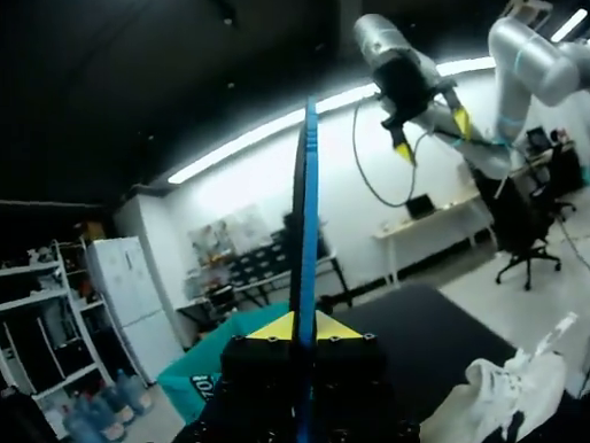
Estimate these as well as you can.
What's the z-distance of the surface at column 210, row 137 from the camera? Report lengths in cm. 310 cm, roughly.
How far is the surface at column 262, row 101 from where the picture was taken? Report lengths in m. Around 2.98 m.
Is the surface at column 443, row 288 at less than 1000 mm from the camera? no
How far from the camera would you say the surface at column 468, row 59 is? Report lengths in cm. Around 223 cm.
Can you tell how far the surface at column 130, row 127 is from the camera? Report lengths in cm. The camera is 261 cm from the surface at column 130, row 127.
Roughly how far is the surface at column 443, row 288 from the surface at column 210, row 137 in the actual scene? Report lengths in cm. Straight line: 345 cm.
